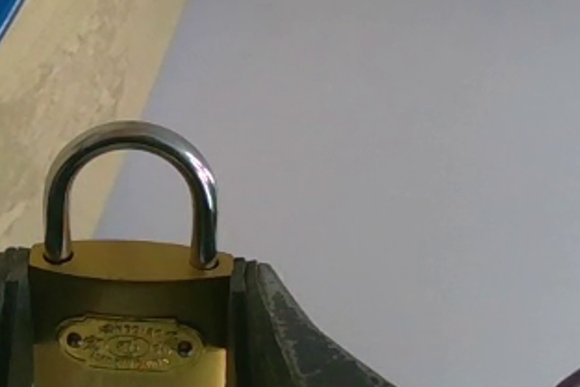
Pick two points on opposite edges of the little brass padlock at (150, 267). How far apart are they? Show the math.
Physical size ≈ 3.4 cm
Opposite edges: (30, 267), (230, 267)
Size in pixels = 230 - 30 = 200 px
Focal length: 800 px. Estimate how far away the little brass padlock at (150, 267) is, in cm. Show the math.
Depth = focal length · physical size / size in pixels = 800 · 3.4 / 200 = 13.6 cm
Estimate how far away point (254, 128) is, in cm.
74.5
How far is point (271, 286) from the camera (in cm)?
12.3
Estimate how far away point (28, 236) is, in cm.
55.5
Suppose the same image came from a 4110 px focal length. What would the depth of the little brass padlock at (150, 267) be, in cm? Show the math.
Depth = focal length · physical size / size in pixels = 4110 · 3.4 / 200 = 69.9 cm
